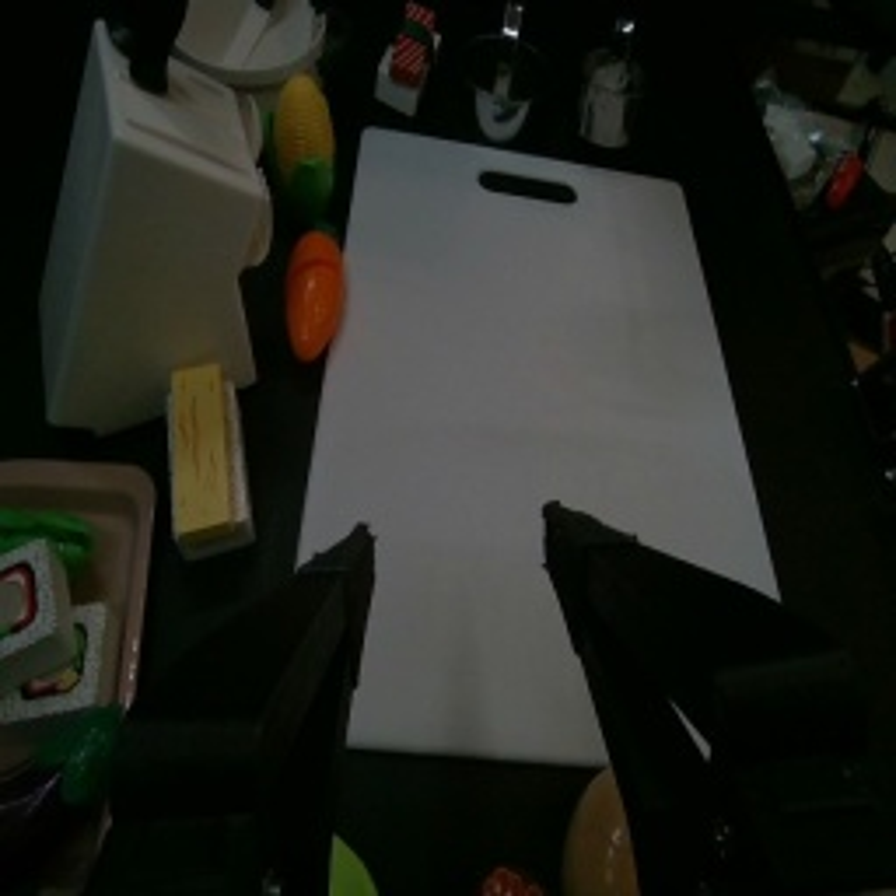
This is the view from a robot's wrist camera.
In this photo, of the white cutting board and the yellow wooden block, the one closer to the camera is the yellow wooden block.
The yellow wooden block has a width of 1.1 inches.
